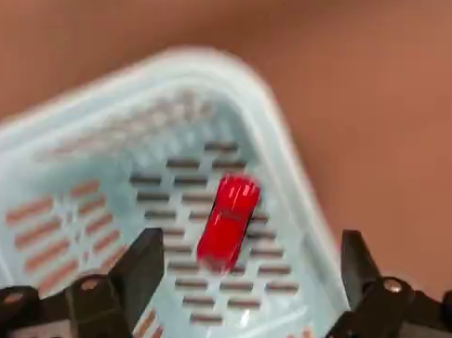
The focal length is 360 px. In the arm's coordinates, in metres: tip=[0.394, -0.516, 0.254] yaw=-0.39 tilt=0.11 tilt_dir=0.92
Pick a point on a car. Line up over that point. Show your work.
Car: pixel (227, 220)
Where the gripper would land: (263, 164)
Error right in the picture ≈ -0.036 m
Error up in the picture ≈ -0.052 m
Picture right, in the arm's axes = (cos(yaw), sin(yaw)) = (cos(-0.39), sin(-0.39)) = (0.925, -0.380)
Picture up, in the arm's axes = (-sin(yaw), cos(yaw)) = (0.380, 0.925)
Move = error right · picture right + error up · picture up = -0.036 · (0.925, -0.380) + (-0.052) · (0.380, 0.925) = (-0.053, -0.034) m
Goal = tip + move = (0.394, -0.516) + (-0.053, -0.034) = (0.341, -0.550) m
Length of the move = √((-0.053)² + (-0.034)²) = 0.063 m
Lined up already (within 0.02 m)? 0.063 ≥ 0.02, so no
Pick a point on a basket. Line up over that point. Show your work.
Basket: pixel (281, 136)
Where the gripper would land: (263, 164)
Error right in the picture ≈ 0.015 m
Error up in the picture ≈ 0.041 m
Picture right, in the arm's axes = (cos(yaw), sin(yaw)) = (cos(-0.39), sin(-0.39)) = (0.925, -0.380)
Picture up, in the arm's axes = (-sin(yaw), cos(yaw)) = (0.380, 0.925)
Move = error right · picture right + error up · picture up = 0.015 · (0.925, -0.380) + 0.041 · (0.380, 0.925) = (0.029, 0.032) m
Goal = tip + move = (0.394, -0.516) + (0.029, 0.032) = (0.423, -0.484) m
Length of the move = √(0.029² + 0.032²) = 0.043 m
Lined up already (within 0.02 m)? 0.043 ≥ 0.02, so no
